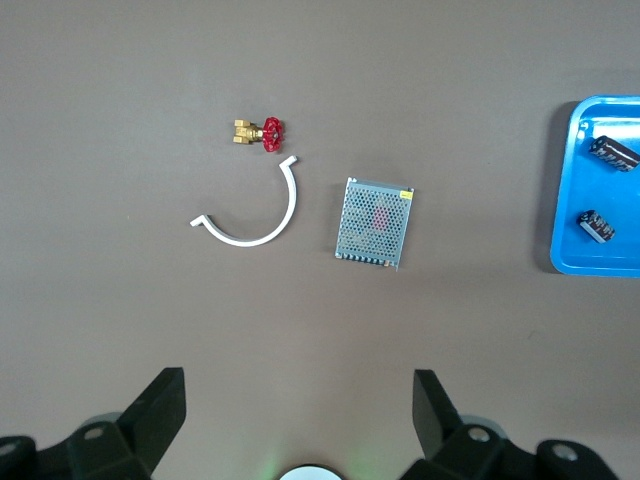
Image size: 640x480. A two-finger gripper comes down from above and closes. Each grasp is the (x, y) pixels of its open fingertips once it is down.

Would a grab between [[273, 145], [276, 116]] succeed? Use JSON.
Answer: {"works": false, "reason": "finger_hits_object"}

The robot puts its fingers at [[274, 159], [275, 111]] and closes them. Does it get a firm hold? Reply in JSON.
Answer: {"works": true}

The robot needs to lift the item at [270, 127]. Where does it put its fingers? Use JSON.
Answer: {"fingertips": [[260, 135], [288, 136]]}

